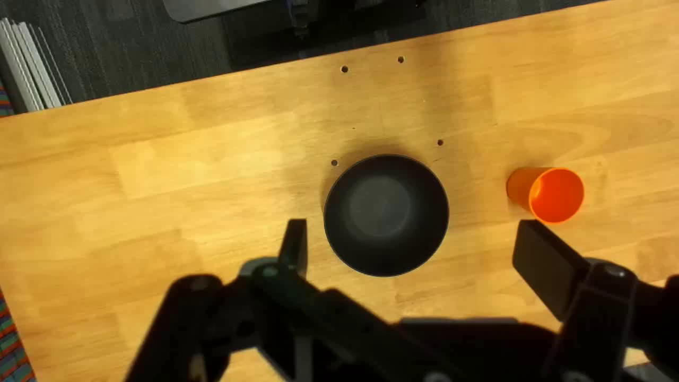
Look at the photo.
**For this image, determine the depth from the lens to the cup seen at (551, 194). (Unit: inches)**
~23in

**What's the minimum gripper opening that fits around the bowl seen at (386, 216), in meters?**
~0.17m

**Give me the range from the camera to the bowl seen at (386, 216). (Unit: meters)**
~0.59m

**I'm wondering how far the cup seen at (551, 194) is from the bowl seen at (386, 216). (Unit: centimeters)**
~25cm

